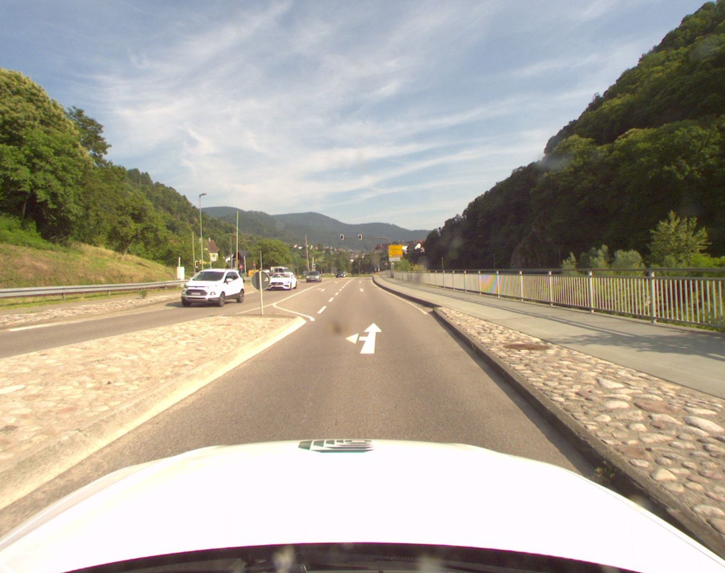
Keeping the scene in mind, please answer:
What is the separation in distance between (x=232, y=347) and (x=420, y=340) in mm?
4044

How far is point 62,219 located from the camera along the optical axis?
43822 millimetres

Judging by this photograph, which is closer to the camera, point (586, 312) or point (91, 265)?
point (586, 312)

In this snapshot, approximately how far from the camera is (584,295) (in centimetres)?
1332

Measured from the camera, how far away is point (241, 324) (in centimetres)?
1084

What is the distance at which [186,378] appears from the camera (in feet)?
18.5

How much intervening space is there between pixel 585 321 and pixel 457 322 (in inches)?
116

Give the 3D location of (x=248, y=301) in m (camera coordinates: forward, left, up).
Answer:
(21.98, 5.74, -0.73)

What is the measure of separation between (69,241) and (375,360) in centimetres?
4743

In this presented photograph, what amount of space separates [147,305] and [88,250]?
1174 inches

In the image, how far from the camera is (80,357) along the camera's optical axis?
647 centimetres

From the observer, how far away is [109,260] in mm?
44828

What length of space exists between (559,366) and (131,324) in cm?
1097

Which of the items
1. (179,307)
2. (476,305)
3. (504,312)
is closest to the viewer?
(504,312)

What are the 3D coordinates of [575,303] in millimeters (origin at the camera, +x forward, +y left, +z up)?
(13754, -6184, -480)

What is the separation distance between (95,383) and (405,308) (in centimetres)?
1356

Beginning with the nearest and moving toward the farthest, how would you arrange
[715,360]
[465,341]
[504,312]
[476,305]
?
[715,360] < [465,341] < [504,312] < [476,305]

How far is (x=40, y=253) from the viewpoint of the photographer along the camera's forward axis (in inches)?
1388

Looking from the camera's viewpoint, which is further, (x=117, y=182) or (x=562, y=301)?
(x=117, y=182)

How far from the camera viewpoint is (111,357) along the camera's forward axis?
255 inches

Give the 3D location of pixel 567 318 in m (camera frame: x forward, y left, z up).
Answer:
(11.73, -5.07, -0.77)

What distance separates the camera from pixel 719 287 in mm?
8711

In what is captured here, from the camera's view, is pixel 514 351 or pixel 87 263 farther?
pixel 87 263
